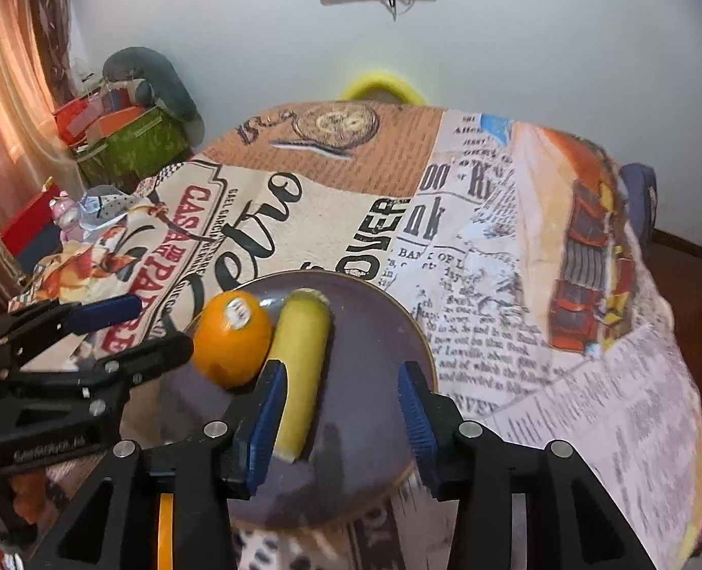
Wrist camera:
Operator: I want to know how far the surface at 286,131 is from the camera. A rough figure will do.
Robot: 422 mm, roughly.
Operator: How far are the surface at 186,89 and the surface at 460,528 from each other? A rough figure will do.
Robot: About 1703 mm, straight-line.
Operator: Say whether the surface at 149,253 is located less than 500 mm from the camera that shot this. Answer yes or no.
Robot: Yes.
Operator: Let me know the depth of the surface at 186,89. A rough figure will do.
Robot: Its depth is about 1161 mm.
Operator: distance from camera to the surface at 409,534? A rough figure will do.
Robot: It's about 139 mm away.
